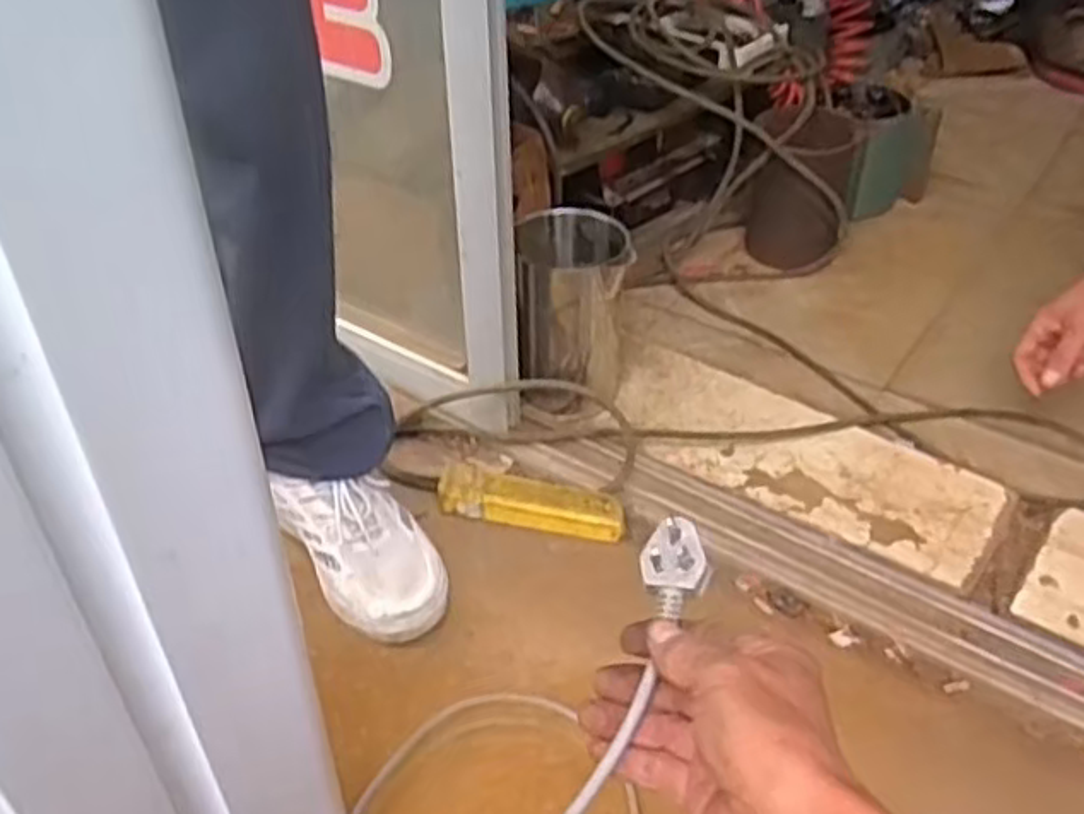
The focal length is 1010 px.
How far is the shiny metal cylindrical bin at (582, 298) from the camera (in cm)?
115.2
